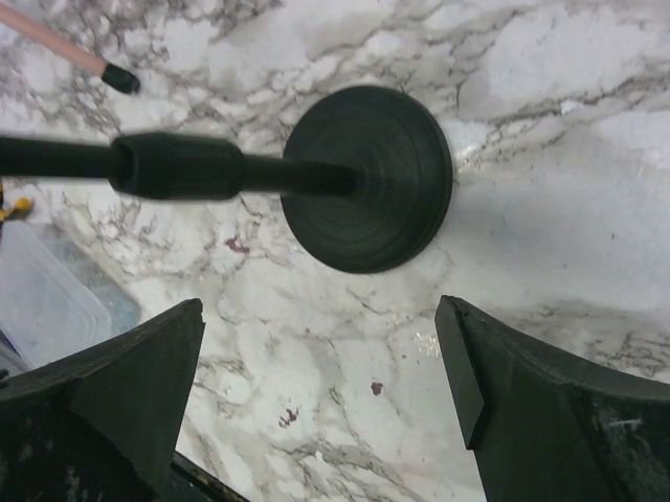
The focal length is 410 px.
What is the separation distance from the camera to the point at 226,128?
30.6 centimetres

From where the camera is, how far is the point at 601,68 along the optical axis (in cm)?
18.0

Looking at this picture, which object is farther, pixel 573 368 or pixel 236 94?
pixel 236 94

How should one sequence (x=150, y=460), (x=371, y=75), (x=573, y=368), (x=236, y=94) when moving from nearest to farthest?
(x=573, y=368)
(x=150, y=460)
(x=371, y=75)
(x=236, y=94)

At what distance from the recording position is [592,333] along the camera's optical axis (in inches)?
7.53

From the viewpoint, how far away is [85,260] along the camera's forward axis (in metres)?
0.429

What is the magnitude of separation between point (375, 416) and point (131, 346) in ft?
0.640

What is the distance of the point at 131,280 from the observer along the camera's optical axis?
395 mm

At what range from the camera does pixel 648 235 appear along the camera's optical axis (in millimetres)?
176

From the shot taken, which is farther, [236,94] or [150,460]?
[236,94]

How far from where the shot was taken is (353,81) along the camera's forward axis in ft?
0.805

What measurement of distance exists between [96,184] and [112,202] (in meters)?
0.032

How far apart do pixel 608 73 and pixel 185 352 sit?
207 millimetres

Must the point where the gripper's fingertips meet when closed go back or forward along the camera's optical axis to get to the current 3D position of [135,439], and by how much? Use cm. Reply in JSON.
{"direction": "back", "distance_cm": 5.0}

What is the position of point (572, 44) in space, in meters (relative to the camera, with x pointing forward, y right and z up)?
(0.184, 0.106, 0.095)

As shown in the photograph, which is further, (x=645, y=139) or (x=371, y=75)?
(x=371, y=75)

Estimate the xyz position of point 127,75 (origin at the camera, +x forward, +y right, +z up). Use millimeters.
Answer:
(345, -179, 152)

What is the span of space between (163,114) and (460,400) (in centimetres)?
32.7

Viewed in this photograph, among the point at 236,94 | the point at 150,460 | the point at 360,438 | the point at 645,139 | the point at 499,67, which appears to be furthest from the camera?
the point at 236,94

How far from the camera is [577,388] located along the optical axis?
0.067 metres

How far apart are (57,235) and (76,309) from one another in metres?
0.129

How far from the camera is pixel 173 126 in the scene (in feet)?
1.110

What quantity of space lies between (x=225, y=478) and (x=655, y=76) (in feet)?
1.295

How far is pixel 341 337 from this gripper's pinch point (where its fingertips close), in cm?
12.5

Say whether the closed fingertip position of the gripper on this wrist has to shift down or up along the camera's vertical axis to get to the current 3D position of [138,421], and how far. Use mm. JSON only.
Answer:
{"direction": "down", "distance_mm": 22}

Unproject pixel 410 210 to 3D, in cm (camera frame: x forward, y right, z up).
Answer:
(21.9, 3.9, 2.3)

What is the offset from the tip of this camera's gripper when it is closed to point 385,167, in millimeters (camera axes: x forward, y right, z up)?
(73, 31, 66)
